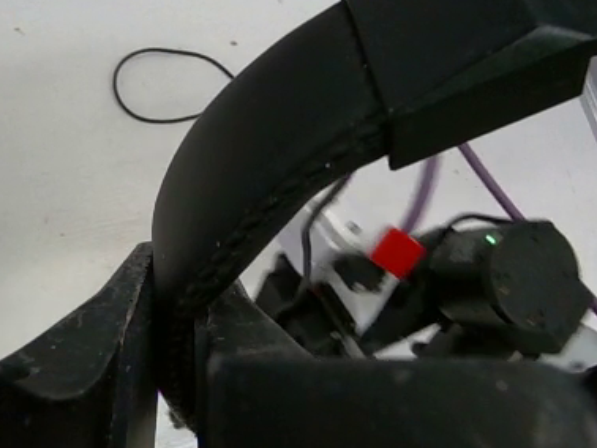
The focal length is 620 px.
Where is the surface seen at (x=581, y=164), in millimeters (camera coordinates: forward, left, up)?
(738, -313, 67)

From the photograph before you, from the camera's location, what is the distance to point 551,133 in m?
0.73

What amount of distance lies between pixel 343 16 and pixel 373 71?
0.01 m

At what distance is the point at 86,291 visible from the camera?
51.9 centimetres

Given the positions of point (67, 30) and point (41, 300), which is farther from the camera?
point (67, 30)

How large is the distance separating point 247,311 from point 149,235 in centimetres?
45.8

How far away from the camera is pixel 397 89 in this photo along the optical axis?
3.18 inches

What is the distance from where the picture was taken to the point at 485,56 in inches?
3.04

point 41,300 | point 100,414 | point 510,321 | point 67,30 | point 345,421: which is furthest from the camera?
point 67,30

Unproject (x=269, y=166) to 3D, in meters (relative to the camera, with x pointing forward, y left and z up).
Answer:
(0.091, 0.004, 0.008)

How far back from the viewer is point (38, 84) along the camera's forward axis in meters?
0.53

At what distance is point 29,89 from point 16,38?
5.0 cm

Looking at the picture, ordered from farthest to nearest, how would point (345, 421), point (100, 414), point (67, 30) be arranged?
point (67, 30) → point (100, 414) → point (345, 421)

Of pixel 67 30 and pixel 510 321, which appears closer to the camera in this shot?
pixel 510 321

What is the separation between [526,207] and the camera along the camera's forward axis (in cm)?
70.0

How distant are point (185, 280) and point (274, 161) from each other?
1.05 inches

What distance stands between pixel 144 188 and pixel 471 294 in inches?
12.58

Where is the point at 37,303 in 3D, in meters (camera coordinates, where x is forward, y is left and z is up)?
(0.503, 0.220, -0.068)

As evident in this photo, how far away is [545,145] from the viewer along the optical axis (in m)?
0.72

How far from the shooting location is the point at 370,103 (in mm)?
83

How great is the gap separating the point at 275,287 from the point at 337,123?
0.27m

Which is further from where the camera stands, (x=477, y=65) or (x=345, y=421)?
(x=477, y=65)

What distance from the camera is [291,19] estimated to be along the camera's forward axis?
636mm
